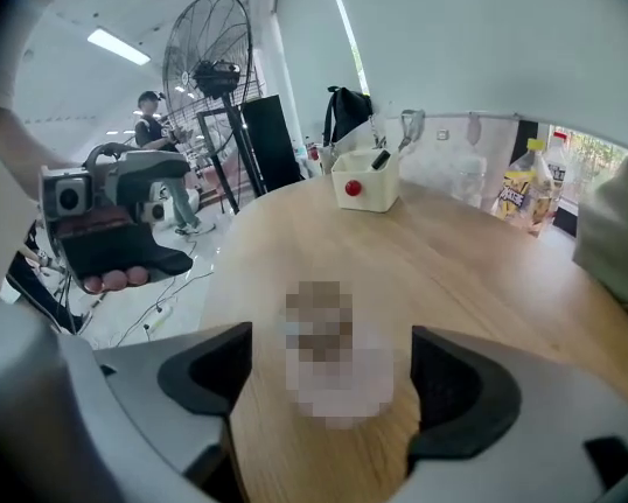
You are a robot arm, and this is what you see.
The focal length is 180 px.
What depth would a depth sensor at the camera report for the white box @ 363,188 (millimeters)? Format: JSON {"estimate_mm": 313}
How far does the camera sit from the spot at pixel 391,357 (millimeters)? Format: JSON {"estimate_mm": 128}
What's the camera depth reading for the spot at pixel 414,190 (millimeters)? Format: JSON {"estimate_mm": 375}
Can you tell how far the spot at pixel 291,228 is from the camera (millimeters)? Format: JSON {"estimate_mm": 357}
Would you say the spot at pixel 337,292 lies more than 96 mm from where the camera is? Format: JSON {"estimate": true}
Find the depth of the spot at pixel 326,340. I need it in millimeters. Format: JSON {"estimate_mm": 157}
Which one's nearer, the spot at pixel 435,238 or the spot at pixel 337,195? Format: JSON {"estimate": "spot at pixel 435,238"}
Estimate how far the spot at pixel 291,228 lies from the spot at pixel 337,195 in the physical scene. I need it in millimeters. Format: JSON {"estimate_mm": 121}
